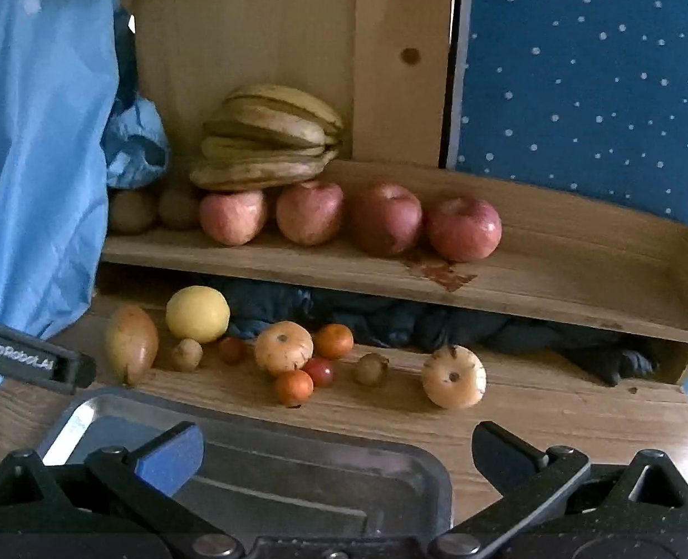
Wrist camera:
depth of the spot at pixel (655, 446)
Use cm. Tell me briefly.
The spot at pixel (655, 446) sits about 25.9 cm away.

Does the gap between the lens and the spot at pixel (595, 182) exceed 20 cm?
yes

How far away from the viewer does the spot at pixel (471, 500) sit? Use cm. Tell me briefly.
It's about 23.7 cm away.

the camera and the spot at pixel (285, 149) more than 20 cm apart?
yes

